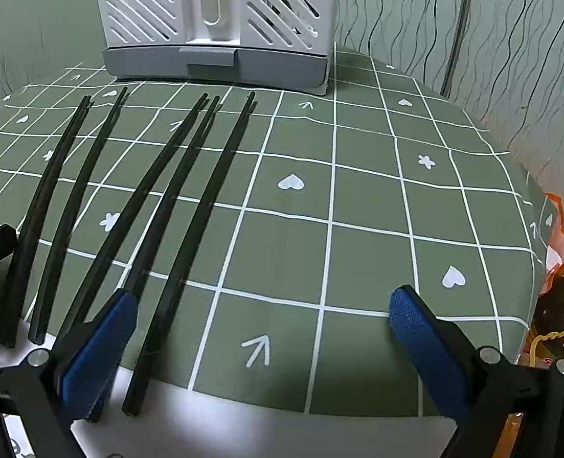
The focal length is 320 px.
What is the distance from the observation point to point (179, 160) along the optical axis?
19.7cm

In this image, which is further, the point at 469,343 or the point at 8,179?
the point at 8,179

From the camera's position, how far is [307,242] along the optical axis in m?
0.162

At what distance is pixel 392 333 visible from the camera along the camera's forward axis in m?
0.133

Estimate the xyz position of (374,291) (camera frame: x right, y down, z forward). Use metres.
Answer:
(0.045, 0.030, 0.147)

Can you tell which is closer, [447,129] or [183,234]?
[183,234]

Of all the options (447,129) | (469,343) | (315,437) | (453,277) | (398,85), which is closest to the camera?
(469,343)

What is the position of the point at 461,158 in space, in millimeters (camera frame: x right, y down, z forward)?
(146, -54, 220)

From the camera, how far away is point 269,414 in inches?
4.30

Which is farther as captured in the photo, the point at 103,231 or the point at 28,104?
the point at 28,104

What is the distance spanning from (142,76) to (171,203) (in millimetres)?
194

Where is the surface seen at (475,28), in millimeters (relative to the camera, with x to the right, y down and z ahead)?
(351, -339, 390)

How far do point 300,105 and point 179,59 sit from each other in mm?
126

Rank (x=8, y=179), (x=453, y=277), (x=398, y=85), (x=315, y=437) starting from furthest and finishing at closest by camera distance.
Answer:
(x=398, y=85), (x=8, y=179), (x=453, y=277), (x=315, y=437)

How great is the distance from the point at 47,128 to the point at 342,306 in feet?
0.953

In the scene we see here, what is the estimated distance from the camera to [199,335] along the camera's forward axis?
12.9 centimetres

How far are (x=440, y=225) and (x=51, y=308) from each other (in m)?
0.222

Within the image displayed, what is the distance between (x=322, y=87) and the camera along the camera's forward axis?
0.263 m

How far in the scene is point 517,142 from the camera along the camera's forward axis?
0.498 m

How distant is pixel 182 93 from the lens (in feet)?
0.853

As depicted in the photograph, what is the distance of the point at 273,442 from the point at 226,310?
6.3cm

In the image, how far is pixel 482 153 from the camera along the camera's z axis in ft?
0.743

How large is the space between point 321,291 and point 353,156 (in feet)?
0.352
